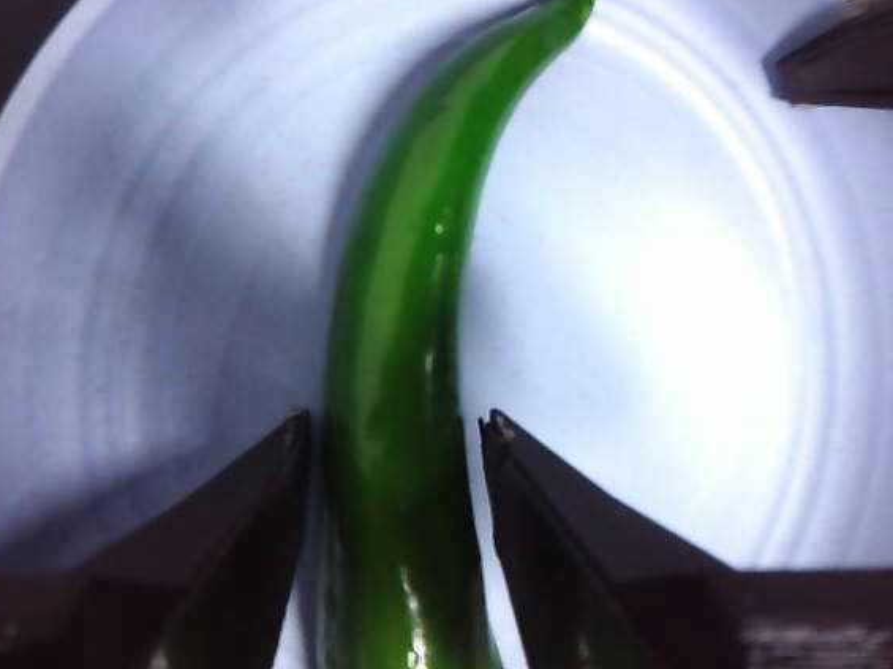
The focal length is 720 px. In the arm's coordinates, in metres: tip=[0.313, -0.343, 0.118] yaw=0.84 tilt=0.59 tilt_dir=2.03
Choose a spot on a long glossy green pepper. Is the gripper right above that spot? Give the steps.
Long glossy green pepper: at (406, 601)
Going straight down, the gripper lands at: (398, 435)
Gap right in the image ≈ -0.002 m
Gap up in the image ≈ -0.026 m
Image right, in the arm's axes = (cos(yaw), sin(yaw)) = (cos(0.84), sin(0.84)) = (0.667, 0.745)
Image up, in the arm's axes = (-sin(yaw), cos(yaw)) = (-0.745, 0.667)
Move = gap right × image right + gap up × image up = -0.002 × (0.667, 0.745) + (-0.026) × (-0.745, 0.667) = (0.018, -0.019) m
Goal = tip + move = (0.313, -0.343) + (0.018, -0.019) = (0.331, -0.362) m
Distance to move = √(0.018² + (-0.019)²) = 0.026 m
Lined up (within 0.02 m)? 0.026 ≥ 0.02, so no
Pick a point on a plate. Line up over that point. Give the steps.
Plate: at (677, 312)
Going straight down, the gripper lands at: (398, 435)
Gap right in the image ≈ 0.076 m
Gap up in the image ≈ 0.028 m
Image right, in the arm's axes = (cos(yaw), sin(yaw)) = (cos(0.84), sin(0.84)) = (0.667, 0.745)
Image up, in the arm's axes = (-sin(yaw), cos(yaw)) = (-0.745, 0.667)
Move = gap right × image right + gap up × image up = 0.076 × (0.667, 0.745) + 0.028 × (-0.745, 0.667) = (0.030, 0.075) m
Goal = tip + move = (0.313, -0.343) + (0.030, 0.075) = (0.343, -0.268) m
Distance to move = √(0.030² + 0.075²) = 0.081 m
Lined up before moving (within 0.02 m)? 0.081 ≥ 0.02, so no
